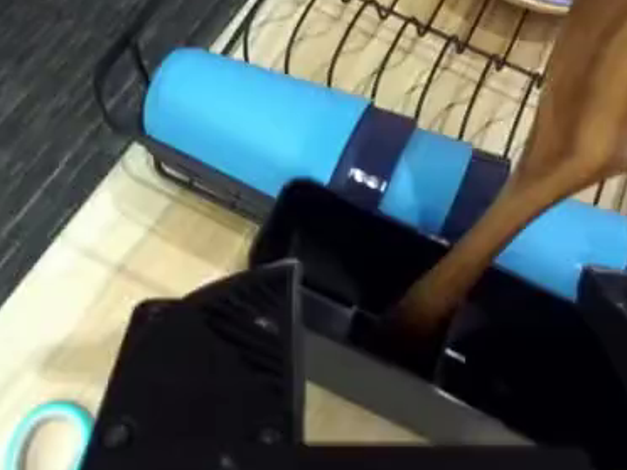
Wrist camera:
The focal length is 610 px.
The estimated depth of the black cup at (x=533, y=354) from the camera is 0.278 meters.
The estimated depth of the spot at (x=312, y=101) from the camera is 0.289 meters.
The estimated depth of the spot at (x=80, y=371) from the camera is 0.323 meters.
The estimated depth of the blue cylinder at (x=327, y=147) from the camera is 0.279 meters.
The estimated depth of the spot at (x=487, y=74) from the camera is 0.412 meters.
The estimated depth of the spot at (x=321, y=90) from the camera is 0.297 meters.
